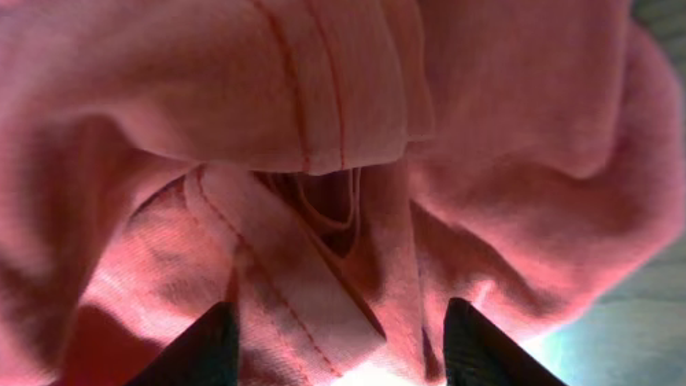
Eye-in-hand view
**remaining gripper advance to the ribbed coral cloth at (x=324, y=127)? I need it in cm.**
Approximately 1.0 cm.

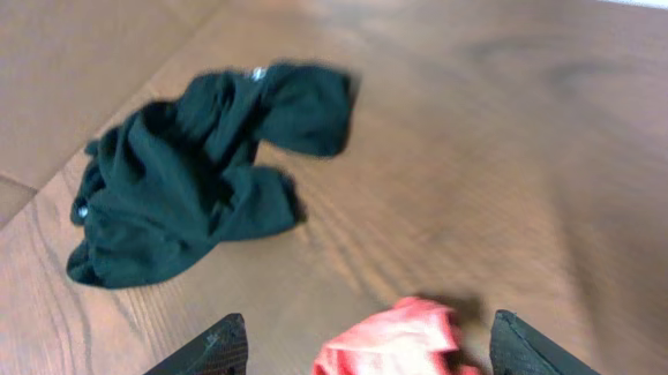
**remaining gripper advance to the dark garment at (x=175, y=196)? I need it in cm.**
Approximately 28.6 cm.

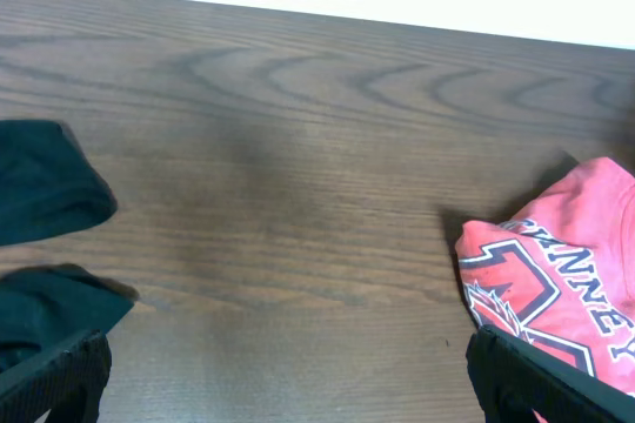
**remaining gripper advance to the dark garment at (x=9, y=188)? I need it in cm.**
Approximately 21.1 cm.

